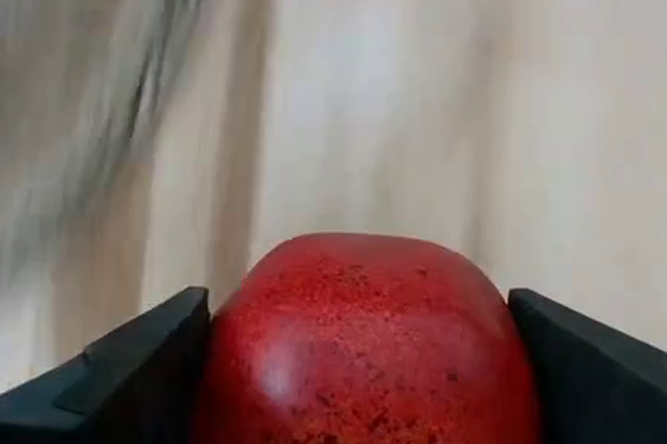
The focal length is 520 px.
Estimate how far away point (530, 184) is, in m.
0.215
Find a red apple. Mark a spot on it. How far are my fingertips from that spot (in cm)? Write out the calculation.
Where the fingertips would meet: pixel (368, 315), depth ≈ 11.0 cm
Red apple: pixel (369, 401), depth ≈ 7.4 cm
Forward = object depth - fingertip depth = 7.4 - 11.0 = -3.6 cm
Right of the fingertips ≈ -0.3 cm
Down from the fingertips ≈ 0.6 cm
Straight-line distance = √(forward² + right² + down²) = √((-3.6)² + (-0.3)² + 0.6²) = 3.7 cm
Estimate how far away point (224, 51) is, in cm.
21.1
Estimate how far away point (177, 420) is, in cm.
8.5
